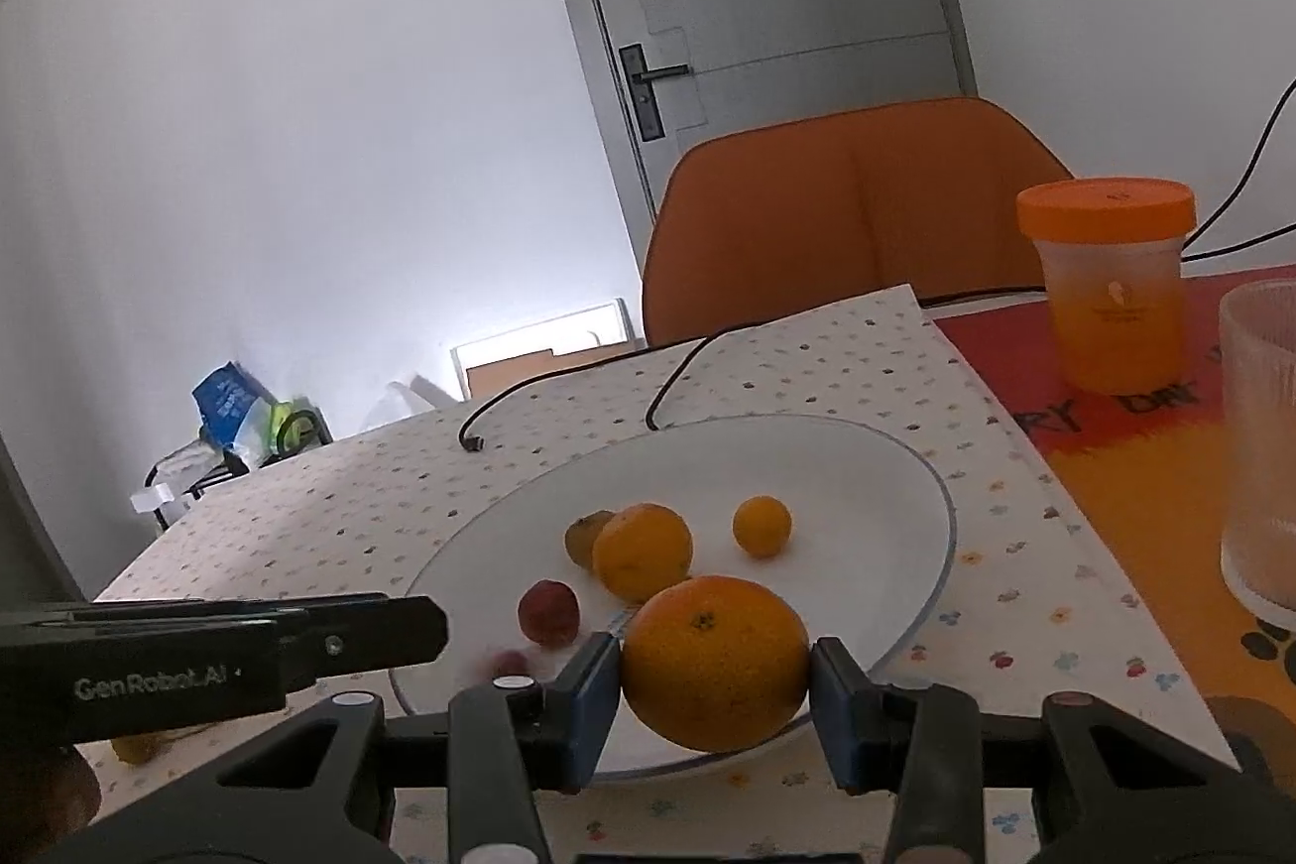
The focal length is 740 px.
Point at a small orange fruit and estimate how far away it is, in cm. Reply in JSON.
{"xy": [761, 523], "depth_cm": 28.9}
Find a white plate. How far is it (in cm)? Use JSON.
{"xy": [866, 563], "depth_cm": 26.2}
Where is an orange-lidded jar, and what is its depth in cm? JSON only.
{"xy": [1108, 237], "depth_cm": 31.7}
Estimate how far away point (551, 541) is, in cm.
32.1
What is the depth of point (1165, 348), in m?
0.35
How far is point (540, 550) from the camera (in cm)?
31.7
